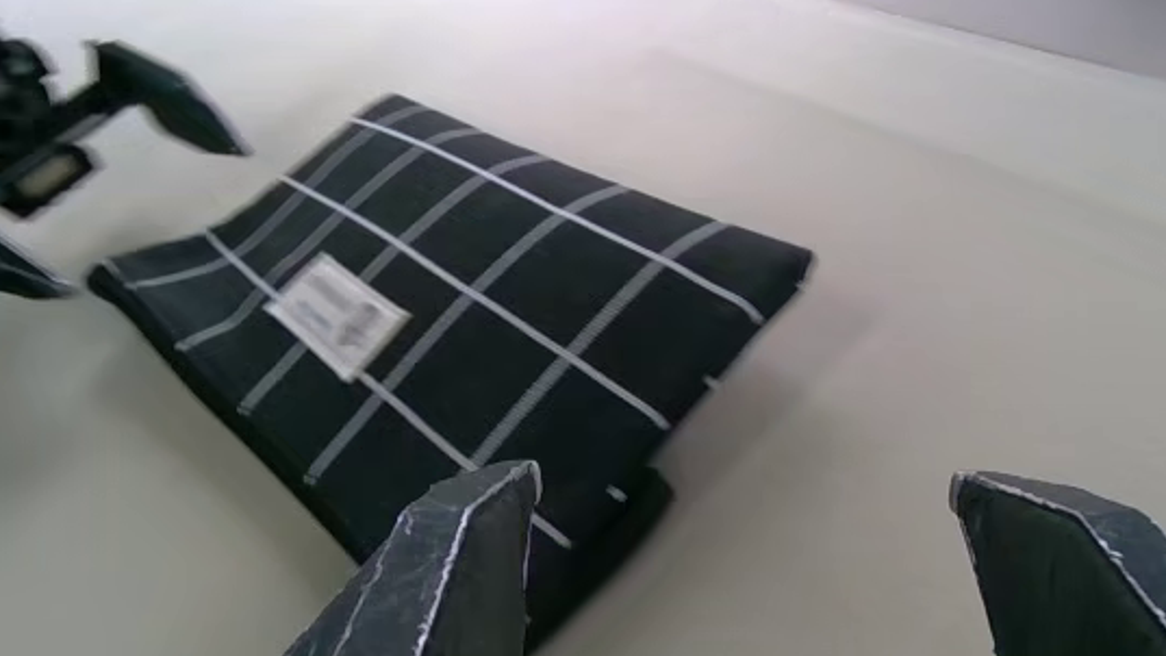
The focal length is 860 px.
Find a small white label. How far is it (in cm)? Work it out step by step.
Location: (328, 309)
Edge pixels: (307, 347), (364, 284)
Span in pixels = √((364 − 307)² + (347 − 284)²) = 85 px
Physical span ≈ 2.4 cm
Depth = focal length × physical span ÷ span in pixels = 860 × 2.4 ÷ 85 = 24.3 cm
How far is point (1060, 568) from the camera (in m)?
0.077
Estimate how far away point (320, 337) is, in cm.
24.1
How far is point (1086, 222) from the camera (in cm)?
20.7
